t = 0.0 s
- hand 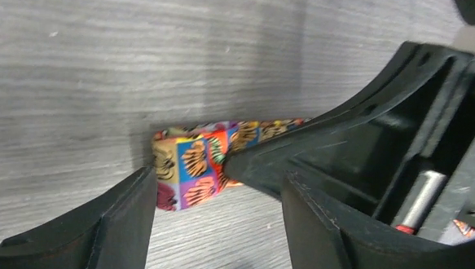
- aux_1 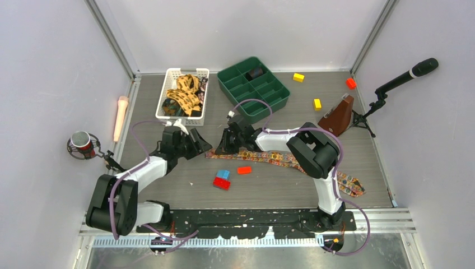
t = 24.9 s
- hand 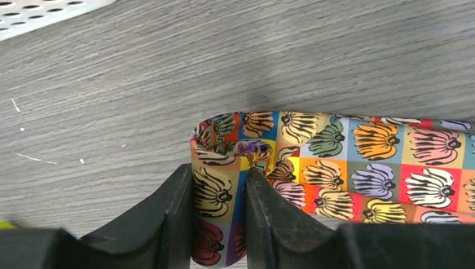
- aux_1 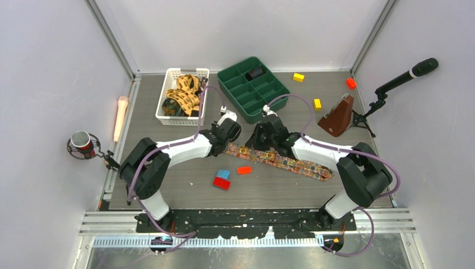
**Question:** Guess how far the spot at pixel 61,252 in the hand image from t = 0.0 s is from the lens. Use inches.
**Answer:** 2.5 in

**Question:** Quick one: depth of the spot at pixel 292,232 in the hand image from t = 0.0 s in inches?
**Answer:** 4.9 in

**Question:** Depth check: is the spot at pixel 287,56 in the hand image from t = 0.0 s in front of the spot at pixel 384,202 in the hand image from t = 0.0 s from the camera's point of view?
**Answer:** nope

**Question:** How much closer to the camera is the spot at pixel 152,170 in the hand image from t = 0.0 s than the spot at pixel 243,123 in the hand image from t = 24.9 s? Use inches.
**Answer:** 1.1 in

